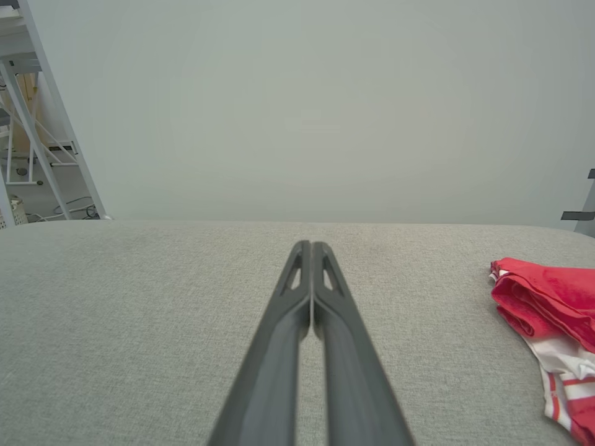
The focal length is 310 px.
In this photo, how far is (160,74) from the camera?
2.158 feet

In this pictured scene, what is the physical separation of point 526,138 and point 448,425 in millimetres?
588

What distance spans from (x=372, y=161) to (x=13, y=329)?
62.5 centimetres

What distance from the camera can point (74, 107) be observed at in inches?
29.20

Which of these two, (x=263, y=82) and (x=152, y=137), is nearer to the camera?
(x=263, y=82)

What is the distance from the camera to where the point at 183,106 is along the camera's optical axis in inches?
26.85

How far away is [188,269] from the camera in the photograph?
38.4 cm

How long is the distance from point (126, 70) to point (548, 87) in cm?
85.4

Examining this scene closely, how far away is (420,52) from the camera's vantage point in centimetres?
54.3

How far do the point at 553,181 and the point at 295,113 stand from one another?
550 mm

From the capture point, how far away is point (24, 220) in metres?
1.39

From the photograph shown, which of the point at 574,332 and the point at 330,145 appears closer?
the point at 574,332

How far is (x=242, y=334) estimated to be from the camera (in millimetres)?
285

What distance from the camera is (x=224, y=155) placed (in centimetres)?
71.8

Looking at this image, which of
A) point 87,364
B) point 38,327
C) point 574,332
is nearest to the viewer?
point 574,332

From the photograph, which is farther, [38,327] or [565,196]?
[565,196]

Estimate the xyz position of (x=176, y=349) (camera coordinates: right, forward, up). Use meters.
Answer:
(-0.110, 0.275, -0.115)

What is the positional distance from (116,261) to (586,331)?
510 mm

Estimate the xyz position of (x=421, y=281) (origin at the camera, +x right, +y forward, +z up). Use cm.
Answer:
(13.9, 33.9, -6.6)

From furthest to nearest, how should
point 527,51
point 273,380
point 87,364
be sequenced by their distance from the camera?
point 527,51 > point 87,364 > point 273,380

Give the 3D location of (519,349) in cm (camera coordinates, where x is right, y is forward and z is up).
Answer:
(18.9, 25.2, -10.8)

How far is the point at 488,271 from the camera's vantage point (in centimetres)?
35.2

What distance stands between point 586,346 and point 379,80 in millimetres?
518
